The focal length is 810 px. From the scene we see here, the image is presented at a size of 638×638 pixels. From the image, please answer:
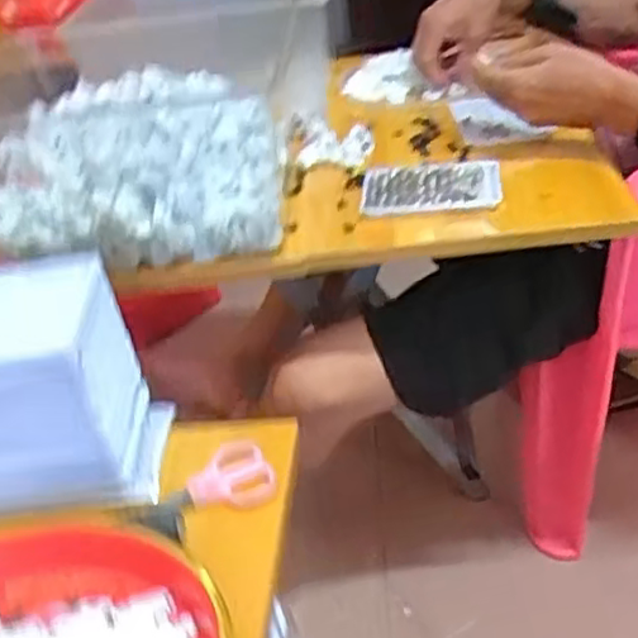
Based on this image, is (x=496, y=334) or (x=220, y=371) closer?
(x=496, y=334)

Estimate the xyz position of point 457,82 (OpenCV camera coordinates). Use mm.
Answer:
(172, -284, 1035)

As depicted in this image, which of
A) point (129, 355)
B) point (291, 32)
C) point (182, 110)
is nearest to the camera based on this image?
point (129, 355)

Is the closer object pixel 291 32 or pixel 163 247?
pixel 163 247

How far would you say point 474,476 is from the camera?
3.509ft

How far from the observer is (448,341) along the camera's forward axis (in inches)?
32.84

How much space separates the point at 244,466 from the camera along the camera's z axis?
0.494 m

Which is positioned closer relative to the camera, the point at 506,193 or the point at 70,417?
the point at 70,417

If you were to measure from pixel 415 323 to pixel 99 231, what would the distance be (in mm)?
315

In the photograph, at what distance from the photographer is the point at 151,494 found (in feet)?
1.614

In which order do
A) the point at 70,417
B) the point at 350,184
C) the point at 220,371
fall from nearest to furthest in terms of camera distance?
the point at 70,417, the point at 350,184, the point at 220,371

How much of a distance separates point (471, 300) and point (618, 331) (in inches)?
6.83

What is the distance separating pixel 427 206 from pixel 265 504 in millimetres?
390

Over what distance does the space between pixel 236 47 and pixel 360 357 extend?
1.341ft

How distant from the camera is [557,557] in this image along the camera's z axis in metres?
0.999

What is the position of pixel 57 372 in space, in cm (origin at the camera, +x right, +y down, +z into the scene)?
(-14.0, 3.0, 44.0)

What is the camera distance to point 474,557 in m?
1.018

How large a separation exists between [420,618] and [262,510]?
0.577 metres

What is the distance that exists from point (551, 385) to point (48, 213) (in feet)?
1.975

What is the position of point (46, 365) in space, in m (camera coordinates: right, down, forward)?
(-0.145, 0.026, 0.438)

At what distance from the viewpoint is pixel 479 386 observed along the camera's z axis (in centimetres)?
87.2

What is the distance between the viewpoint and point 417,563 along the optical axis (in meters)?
1.020

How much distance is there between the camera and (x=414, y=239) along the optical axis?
735 millimetres
